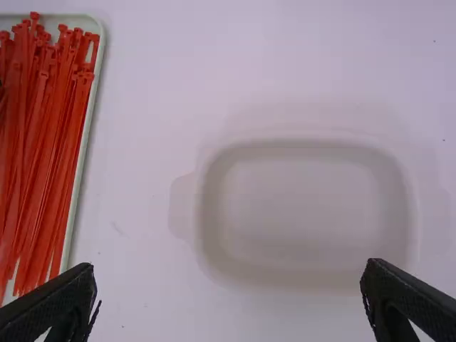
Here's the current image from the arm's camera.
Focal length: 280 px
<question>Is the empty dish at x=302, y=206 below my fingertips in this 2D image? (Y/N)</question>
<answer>N.</answer>
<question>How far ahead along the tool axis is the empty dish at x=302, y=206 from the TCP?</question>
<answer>170 mm.</answer>
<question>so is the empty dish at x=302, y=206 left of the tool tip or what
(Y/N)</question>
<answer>N.</answer>
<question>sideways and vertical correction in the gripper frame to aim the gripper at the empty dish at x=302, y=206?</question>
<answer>73 mm to the right, then 80 mm down.</answer>
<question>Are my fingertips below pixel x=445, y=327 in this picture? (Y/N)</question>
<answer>N.</answer>
